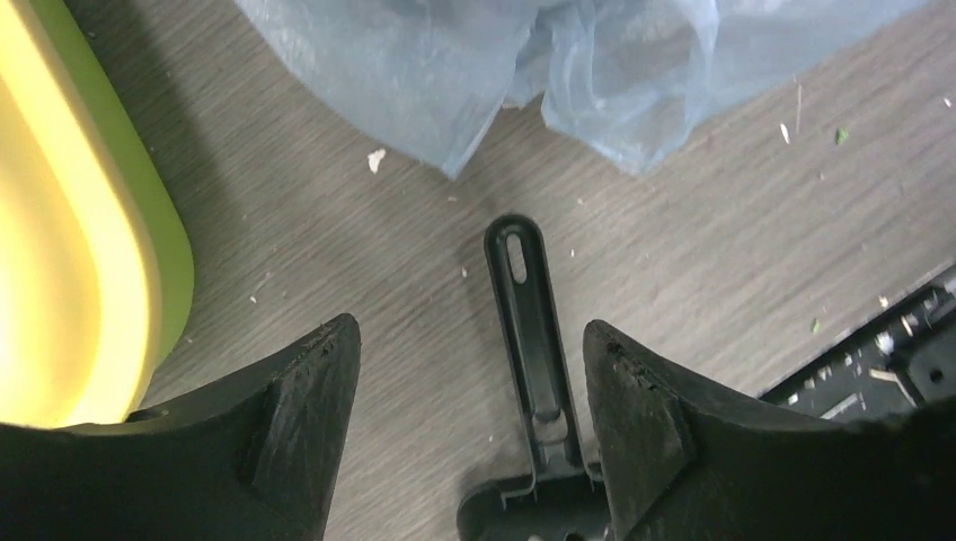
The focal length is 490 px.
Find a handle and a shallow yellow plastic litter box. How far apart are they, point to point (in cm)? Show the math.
Handle: at (525, 299), depth ≈ 19.3 cm
Shallow yellow plastic litter box: at (94, 245), depth ≈ 13.1 cm
Offset across the image ≈ 12.5 cm
Depth offset = 19.3 - 13.1 = 6.2 cm
Distance = sqrt(offset across the image^2 + depth offset^2) = sqrt(12.5^2 + 6.2^2) = 14.0 cm
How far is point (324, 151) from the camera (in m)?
0.213
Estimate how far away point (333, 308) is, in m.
0.219
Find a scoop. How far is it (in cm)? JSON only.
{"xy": [542, 506], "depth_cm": 20.1}
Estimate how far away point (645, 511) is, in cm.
9.4
